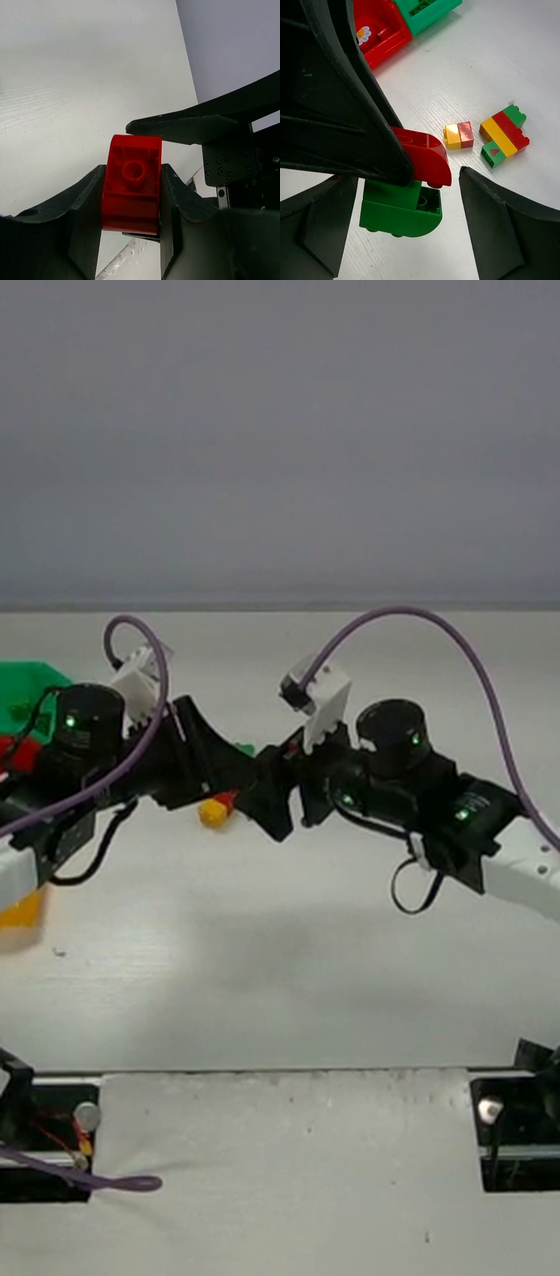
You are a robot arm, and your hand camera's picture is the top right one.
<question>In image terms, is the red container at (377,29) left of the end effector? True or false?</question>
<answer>True.</answer>
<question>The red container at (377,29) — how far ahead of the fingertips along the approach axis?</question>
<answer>I'd say 39.8 cm.</answer>
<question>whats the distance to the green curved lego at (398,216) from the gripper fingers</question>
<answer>Looks like 2.9 cm.</answer>
